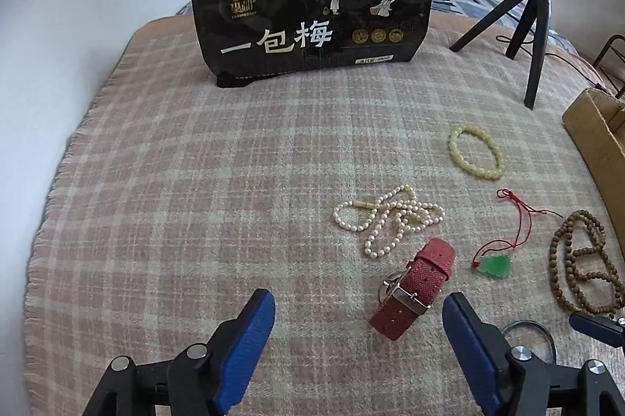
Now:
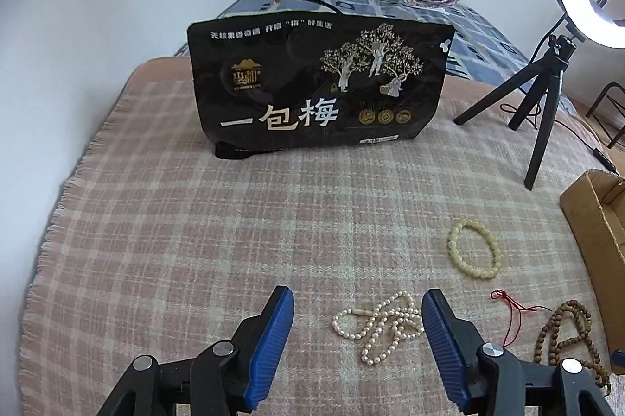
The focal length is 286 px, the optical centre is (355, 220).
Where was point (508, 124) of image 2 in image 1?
[505, 54]
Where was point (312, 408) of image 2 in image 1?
[313, 306]
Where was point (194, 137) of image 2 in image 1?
[196, 75]
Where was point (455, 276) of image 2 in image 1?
[458, 174]
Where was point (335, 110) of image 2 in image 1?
[329, 31]
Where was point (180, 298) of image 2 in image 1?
[181, 207]
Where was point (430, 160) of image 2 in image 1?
[426, 77]
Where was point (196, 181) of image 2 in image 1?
[199, 107]
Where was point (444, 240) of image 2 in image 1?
[445, 142]
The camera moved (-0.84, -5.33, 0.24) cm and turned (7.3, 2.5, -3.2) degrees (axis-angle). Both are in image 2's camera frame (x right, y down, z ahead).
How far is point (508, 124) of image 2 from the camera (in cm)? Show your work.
Same point in image 1: (505, 54)
Lens distortion: too large to triangulate
Depth ≈ 40.2 cm
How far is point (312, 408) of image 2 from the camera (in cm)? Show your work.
Same point in image 1: (313, 306)
Lens distortion: too large to triangulate
Depth ≈ 16.1 cm
